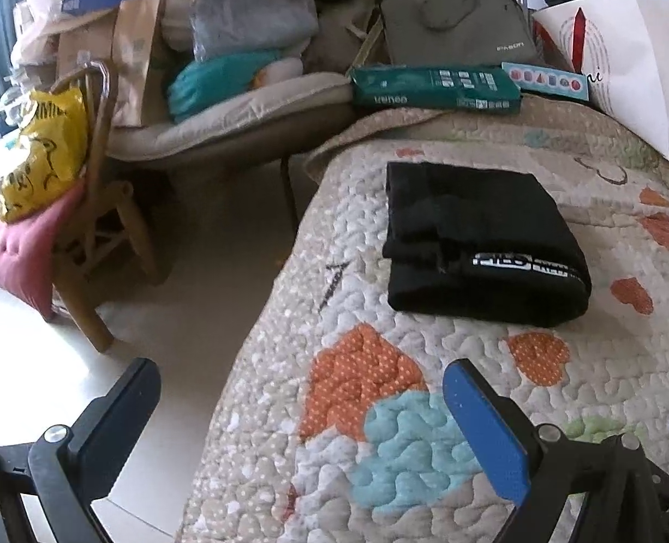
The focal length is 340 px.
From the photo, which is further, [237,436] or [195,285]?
[195,285]

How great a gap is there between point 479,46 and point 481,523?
87.1 cm

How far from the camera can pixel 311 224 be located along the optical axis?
42.2cm

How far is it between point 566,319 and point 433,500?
0.593 ft

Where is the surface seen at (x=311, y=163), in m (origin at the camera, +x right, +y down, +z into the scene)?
(-0.040, -0.196, 0.586)

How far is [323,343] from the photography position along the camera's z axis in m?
0.265

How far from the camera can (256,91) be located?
0.544 meters

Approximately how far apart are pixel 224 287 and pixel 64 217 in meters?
0.435

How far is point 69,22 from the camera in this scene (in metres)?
0.436

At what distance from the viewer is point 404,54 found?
2.356 ft

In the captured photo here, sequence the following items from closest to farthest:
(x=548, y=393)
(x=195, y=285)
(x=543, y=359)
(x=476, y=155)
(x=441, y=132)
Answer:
(x=548, y=393) → (x=543, y=359) → (x=476, y=155) → (x=441, y=132) → (x=195, y=285)

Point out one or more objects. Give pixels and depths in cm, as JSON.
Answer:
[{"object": "yellow bag", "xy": [42, 146], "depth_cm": 48.3}, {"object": "quilted bedspread", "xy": [413, 441], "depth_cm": 18.9}, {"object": "wooden chair", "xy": [91, 201], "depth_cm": 57.5}]

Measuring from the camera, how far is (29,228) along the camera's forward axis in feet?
1.544

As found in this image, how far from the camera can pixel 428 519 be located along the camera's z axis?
147 millimetres

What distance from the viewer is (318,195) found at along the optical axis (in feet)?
1.569

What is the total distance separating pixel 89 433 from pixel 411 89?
0.649 m

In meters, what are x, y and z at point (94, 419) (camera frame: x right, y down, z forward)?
(-0.060, 0.039, 0.063)
